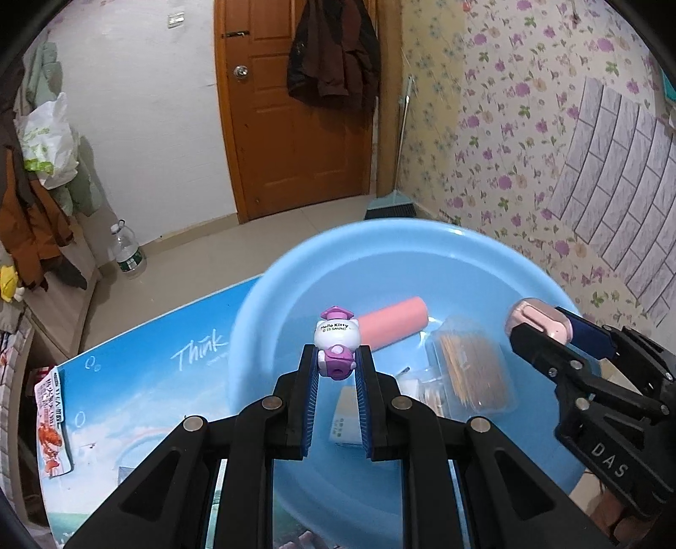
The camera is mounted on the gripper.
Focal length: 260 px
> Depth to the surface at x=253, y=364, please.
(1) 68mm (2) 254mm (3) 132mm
(3) 132mm
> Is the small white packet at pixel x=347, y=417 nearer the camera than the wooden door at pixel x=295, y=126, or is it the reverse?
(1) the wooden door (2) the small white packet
(2) the small white packet
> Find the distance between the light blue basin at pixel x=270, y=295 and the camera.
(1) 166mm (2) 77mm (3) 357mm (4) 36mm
(1) 166mm
